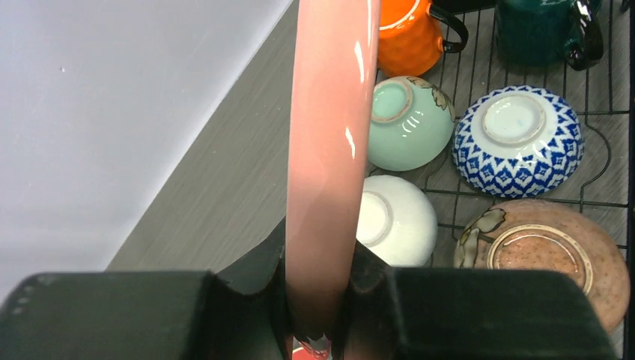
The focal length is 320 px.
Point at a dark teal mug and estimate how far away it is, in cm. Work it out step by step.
Location: (547, 29)
Opposite edges: (496, 35), (600, 35)
Size in the image = 600 - 496 = 104 px
True size ≈ 9.4 cm
Distance = focal length * true size / size in the image = 320 * 9.4 / 104 = 28.9 cm
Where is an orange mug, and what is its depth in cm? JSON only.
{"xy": [413, 45], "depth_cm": 36.2}
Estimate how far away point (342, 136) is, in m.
0.070
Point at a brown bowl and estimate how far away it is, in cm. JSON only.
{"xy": [530, 234], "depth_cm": 24.5}
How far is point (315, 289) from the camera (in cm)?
8.2
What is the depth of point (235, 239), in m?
0.518
